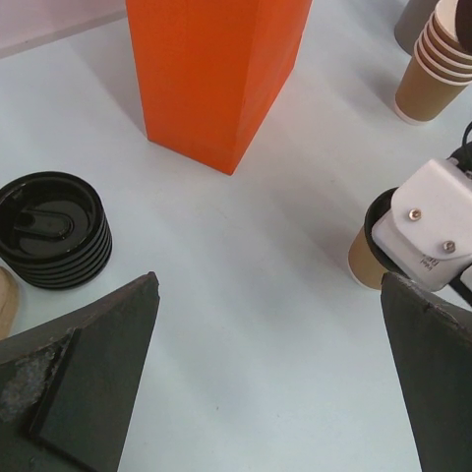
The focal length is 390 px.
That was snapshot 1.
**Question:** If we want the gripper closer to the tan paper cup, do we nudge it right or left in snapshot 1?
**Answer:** right

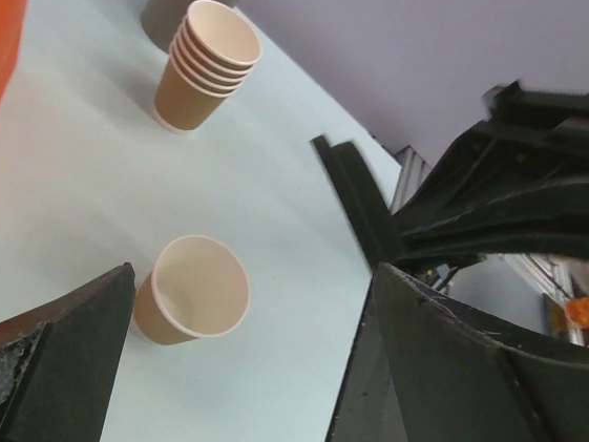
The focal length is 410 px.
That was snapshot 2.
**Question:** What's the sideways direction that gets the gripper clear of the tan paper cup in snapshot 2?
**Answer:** right

